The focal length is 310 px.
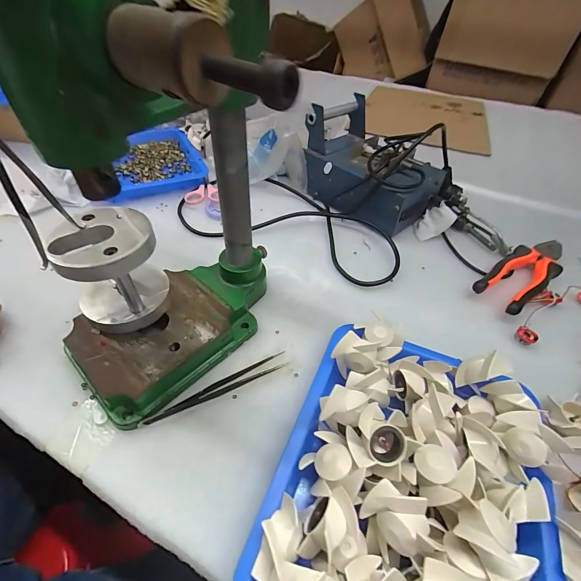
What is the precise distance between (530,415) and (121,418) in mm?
308

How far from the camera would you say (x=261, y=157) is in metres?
0.492

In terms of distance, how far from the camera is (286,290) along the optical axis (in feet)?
1.180

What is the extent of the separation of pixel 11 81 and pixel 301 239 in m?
0.321

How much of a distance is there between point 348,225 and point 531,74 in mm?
1457

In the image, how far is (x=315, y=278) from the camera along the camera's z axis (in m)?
0.371

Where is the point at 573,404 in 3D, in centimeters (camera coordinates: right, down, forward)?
(23.6, 9.5, 25.6)

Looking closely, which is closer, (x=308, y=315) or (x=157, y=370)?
(x=157, y=370)

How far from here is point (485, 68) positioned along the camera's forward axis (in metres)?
1.322

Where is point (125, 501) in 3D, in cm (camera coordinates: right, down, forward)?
(-11.6, 14.8, 21.7)

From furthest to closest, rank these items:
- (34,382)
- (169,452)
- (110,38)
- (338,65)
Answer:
1. (338,65)
2. (34,382)
3. (169,452)
4. (110,38)

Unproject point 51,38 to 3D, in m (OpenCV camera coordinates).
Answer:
(-0.097, -0.102, 0.124)

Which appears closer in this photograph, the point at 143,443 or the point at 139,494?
the point at 139,494

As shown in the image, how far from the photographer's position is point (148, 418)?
0.249 metres

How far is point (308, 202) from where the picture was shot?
479 millimetres

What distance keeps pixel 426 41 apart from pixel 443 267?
155.8cm

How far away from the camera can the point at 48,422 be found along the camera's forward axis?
249 millimetres

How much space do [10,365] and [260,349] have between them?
228 mm

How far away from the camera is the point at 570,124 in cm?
81.0

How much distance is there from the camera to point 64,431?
246mm

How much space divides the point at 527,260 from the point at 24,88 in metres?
0.486

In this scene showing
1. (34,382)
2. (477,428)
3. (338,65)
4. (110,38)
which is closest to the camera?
(110,38)

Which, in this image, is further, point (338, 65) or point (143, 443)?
point (338, 65)
